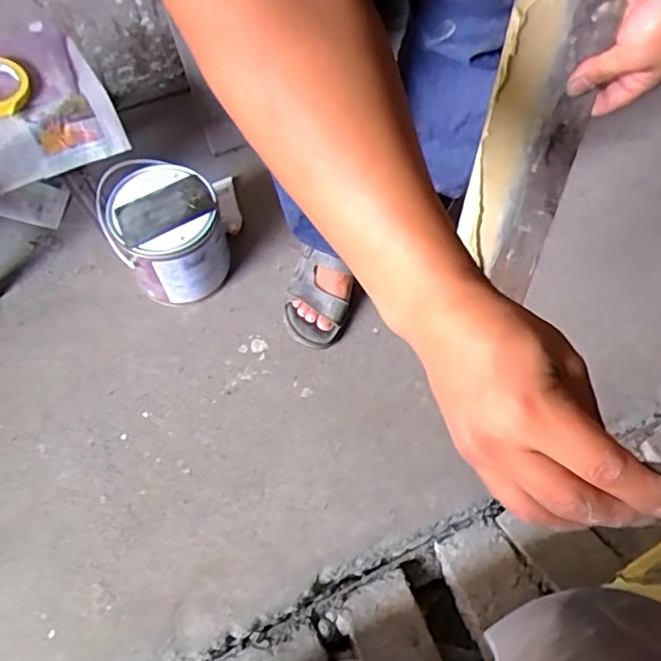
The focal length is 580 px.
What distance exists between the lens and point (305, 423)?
863 millimetres

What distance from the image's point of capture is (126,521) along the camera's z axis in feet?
2.617

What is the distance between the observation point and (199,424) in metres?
0.852

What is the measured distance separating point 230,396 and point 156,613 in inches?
12.02

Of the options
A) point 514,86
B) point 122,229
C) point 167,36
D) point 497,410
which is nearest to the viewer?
point 497,410

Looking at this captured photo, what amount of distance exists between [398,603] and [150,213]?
65.3cm

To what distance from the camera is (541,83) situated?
471 millimetres

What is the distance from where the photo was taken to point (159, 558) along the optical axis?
787mm

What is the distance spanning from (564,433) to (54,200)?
97.4 centimetres

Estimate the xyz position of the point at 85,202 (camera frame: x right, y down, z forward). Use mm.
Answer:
(-362, -189, 852)

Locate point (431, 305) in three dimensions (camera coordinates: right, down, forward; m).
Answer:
(0.051, -0.012, 0.288)

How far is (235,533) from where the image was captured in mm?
806

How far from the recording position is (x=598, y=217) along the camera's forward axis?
1.060 meters

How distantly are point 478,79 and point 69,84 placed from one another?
20.94 inches

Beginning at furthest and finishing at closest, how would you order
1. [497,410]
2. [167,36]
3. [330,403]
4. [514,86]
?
1. [167,36]
2. [330,403]
3. [514,86]
4. [497,410]

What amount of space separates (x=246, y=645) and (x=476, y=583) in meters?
0.335

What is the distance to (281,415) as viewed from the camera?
86.3cm

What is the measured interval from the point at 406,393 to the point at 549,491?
0.632 meters

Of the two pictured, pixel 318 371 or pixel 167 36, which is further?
pixel 167 36

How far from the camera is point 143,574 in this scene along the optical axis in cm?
77.7

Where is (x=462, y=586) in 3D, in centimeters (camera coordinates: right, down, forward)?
(19.0, 36.9, 83.0)

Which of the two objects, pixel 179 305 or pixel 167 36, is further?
pixel 167 36

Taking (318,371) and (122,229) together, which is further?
(318,371)
